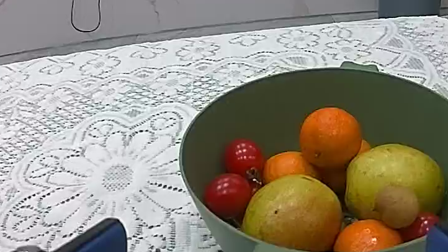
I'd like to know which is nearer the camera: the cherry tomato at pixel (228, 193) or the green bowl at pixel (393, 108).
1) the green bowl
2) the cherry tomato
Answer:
2)
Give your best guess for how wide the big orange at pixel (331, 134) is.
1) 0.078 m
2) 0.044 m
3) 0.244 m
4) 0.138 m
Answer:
2)
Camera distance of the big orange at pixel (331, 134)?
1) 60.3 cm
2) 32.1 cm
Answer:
2)
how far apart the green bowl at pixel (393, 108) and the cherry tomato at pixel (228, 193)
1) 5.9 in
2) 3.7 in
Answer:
1)
